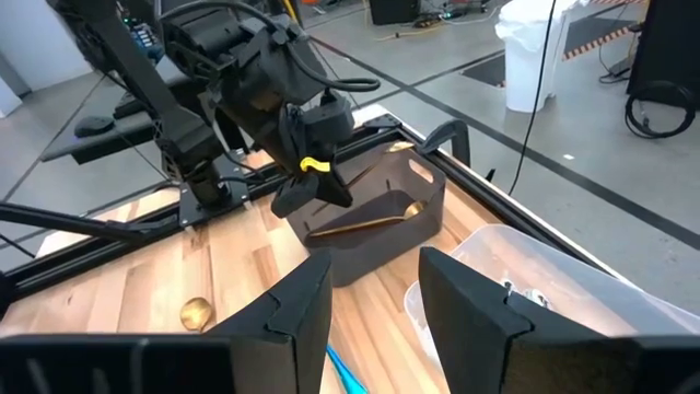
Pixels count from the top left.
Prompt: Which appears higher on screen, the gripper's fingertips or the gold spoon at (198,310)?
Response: The gripper's fingertips are higher in the image.

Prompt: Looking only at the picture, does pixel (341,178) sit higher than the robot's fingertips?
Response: Yes.

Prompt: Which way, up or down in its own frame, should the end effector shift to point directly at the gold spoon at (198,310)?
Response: In the gripper's own frame, the vertical direction toward the gold spoon at (198,310) is down.

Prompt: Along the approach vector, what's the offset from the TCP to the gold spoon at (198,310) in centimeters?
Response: To be level with the gold spoon at (198,310), the gripper must still advance 27.3 centimeters.

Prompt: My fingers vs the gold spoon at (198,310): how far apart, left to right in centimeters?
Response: With respect to the gripper tips, the lateral displacement of the gold spoon at (198,310) is 20.2 centimeters to the left.

